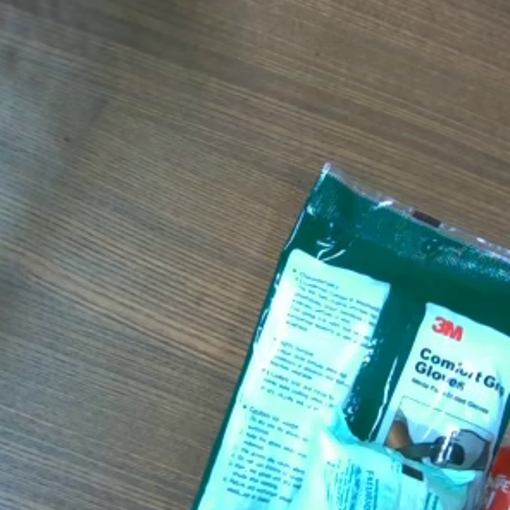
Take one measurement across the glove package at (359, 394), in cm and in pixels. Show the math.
Physical span ≈ 12.8 cm
Endpoints: (247, 355), (500, 445)
Span in the image = √((500 - 247)² + (445 - 355)²) = 269 px
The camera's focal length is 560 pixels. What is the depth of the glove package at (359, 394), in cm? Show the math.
Depth = focal length · physical span / span in the image = 560 · 12.8 / 269 = 26.6 cm
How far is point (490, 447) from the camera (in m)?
0.263
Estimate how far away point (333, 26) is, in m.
0.309
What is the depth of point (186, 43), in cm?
29.9
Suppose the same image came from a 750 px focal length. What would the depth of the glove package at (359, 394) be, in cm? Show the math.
Depth = focal length · physical span / span in the image = 750 · 12.8 / 269 = 35.7 cm
